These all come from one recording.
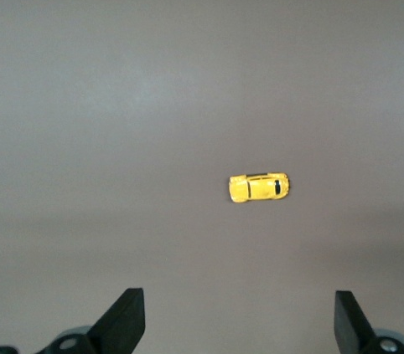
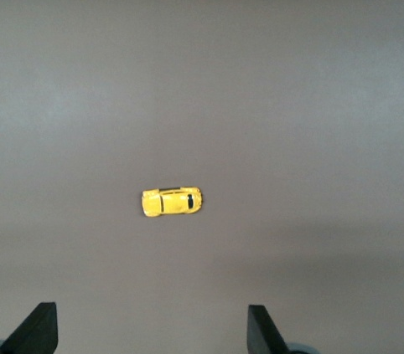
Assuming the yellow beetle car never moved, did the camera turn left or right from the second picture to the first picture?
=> left
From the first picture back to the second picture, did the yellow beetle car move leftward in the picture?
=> yes
